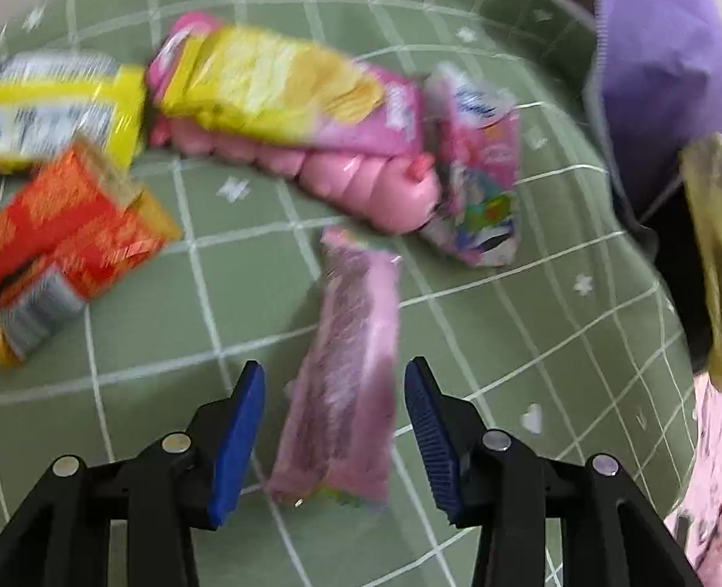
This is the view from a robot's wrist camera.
Prompt: Distance of the long flat pink plastic wrapper near 346,373 from the lens?
Response: 12.0 centimetres

Prompt: Straight-line distance, the yellow-and-pink chip packet near 275,81 to the long flat pink plastic wrapper near 346,373?
Response: 12.4 centimetres

Prompt: camera to the point at 200,46 distance pls
Response: 13.6 centimetres

Prompt: quick q: the yellow-and-pink chip packet near 275,81 farther from cam than the red-orange packet near 70,243?
Response: Yes

